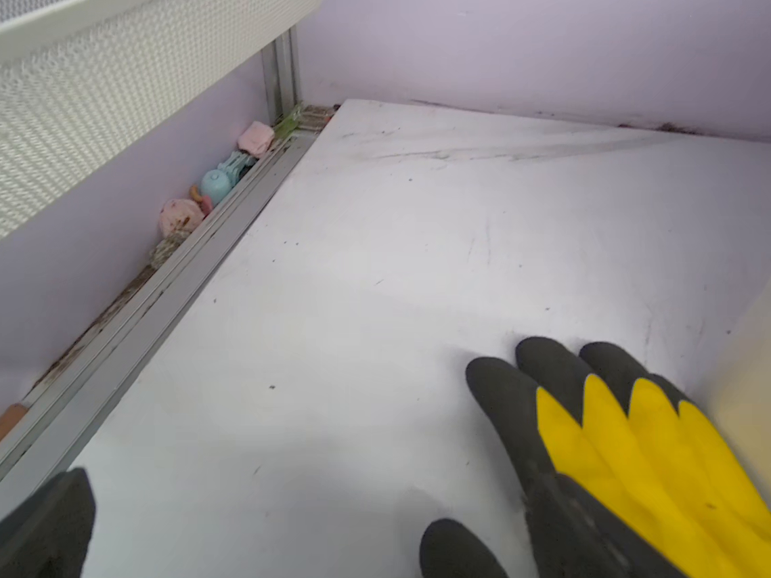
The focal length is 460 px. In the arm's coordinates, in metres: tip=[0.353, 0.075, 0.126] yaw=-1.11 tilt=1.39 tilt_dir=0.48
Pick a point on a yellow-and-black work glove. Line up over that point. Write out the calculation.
Yellow-and-black work glove: pixel (659, 572)
Going straight down, the gripper lands: below the image
Error right in the image ≈ 0.052 m
Error up in the image ≈ -0.020 m (measured parallel to the ground, though from here the point appears above the landing spot)
Image right, in the arm's axes = (cos(yaw), sin(yaw)) = (cos(-1.11), sin(-1.11)) = (0.445, -0.896)
Image up, in the arm's axes = (-sin(yaw), cos(yaw)) = (0.896, 0.445)
Move = error right × image right + error up × image up = 0.052 × (0.445, -0.896) + (-0.020) × (0.896, 0.445) = (0.005, -0.055) m
Target = tip + move = (0.353, 0.075) + (0.005, -0.055) = (0.358, 0.020) m
Distance to move = √(0.005² + (-0.055)²) = 0.055 m
Lined up before moving (within 0.02 m)? 0.055 ≥ 0.02, so no
